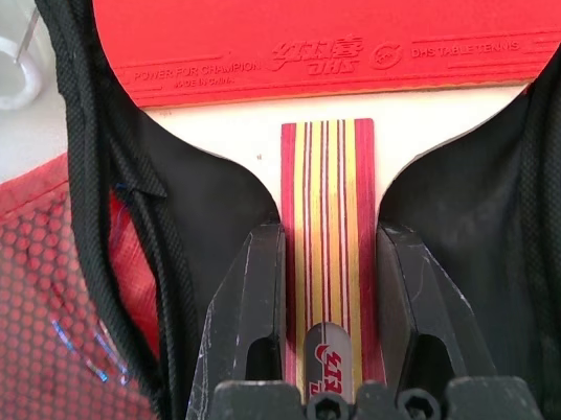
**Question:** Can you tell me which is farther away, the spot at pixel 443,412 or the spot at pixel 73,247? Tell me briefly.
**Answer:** Looks like the spot at pixel 73,247.

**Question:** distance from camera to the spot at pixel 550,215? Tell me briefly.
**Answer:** Roughly 0.108 m.

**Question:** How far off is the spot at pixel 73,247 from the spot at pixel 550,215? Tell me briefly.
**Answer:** Around 0.144 m, point to point.

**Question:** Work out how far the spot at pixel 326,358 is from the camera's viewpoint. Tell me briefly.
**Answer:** 0.107 m, roughly.

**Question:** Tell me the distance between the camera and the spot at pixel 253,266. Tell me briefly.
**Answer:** Its depth is about 0.093 m.

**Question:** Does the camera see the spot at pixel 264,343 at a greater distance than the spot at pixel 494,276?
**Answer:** No

